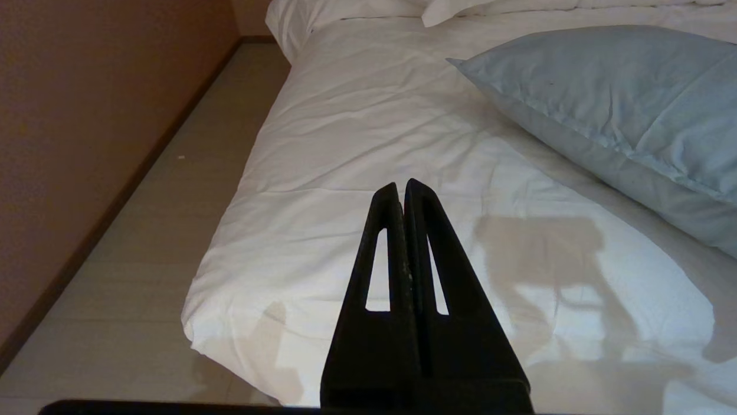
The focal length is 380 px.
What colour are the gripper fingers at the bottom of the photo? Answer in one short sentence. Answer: The gripper fingers are black.
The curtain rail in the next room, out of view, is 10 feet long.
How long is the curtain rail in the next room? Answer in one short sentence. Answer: The curtain rail is 10 feet long.
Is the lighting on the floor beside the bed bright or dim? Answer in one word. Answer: Dim
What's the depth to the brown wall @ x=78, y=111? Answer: 122.2 centimeters
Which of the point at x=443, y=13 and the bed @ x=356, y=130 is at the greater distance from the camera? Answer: The point at x=443, y=13
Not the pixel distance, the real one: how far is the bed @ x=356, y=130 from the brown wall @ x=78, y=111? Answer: 111.4 centimeters
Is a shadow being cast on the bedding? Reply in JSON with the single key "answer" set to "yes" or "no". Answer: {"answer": "yes"}
